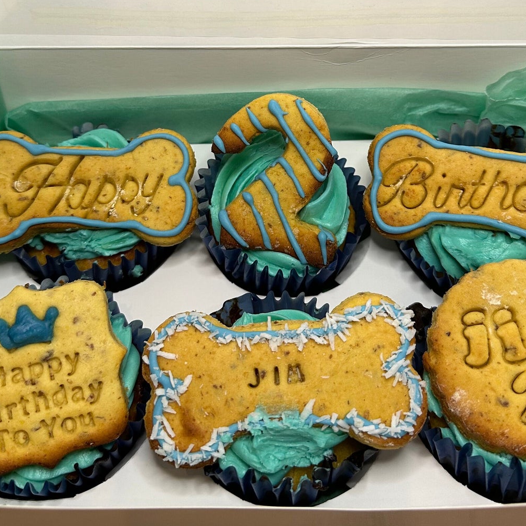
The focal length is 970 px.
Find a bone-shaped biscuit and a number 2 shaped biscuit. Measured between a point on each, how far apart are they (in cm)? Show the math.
Bone-shaped biscuit: pixel (283, 378), depth ~ 29.5 cm
Number 2 shaped biscuit: pixel (280, 180), depth ~ 34.2 cm
Offset across the image ~ 5.8 cm
Depth offset = 34.2 - 29.5 = 4.7 cm
Distance = sqrt(offset across the image**2 + depth offset**2) = sqrt(5.8**2 + 4.7**2) = 7.5 cm
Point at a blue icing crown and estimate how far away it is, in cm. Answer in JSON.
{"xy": [25, 327], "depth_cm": 30.8}
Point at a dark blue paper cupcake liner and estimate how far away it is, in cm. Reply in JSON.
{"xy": [80, 473], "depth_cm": 29.9}
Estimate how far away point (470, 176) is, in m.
0.346
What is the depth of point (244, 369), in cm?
29.7
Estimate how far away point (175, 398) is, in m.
0.295
